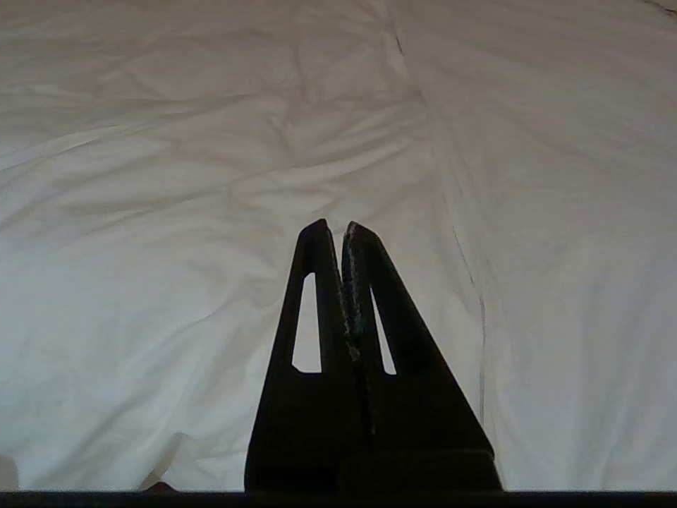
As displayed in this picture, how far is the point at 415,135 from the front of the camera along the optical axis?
500 millimetres

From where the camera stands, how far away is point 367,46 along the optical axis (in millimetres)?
728

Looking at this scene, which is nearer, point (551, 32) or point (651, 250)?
point (651, 250)

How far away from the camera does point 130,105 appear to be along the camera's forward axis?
600mm

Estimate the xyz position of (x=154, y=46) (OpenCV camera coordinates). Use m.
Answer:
(-0.314, -0.351, 0.757)

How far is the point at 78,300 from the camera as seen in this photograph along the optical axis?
35.5 centimetres

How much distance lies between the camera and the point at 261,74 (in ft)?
2.22

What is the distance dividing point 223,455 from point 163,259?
0.16 m

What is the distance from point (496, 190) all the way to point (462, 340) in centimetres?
14.9

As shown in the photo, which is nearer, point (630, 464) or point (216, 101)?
point (630, 464)

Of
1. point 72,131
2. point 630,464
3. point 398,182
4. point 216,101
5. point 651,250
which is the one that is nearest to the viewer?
point 630,464

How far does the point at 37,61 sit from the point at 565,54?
30.25 inches

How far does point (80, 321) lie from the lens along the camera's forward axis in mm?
349

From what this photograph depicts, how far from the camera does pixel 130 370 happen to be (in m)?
0.34

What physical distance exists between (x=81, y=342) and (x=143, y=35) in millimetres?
673

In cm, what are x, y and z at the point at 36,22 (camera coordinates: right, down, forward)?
(-58.2, -44.5, 84.0)

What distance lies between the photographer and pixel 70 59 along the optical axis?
2.356 ft

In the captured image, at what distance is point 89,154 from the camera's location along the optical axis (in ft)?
1.57

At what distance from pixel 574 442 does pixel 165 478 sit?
0.28 m

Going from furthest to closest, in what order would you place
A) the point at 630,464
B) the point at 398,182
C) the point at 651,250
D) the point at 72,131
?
the point at 72,131 → the point at 398,182 → the point at 651,250 → the point at 630,464

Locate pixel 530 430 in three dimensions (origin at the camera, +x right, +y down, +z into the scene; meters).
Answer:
(0.129, 0.119, 0.317)

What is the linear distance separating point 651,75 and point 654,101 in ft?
0.16

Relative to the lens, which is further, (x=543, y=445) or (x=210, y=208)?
(x=210, y=208)
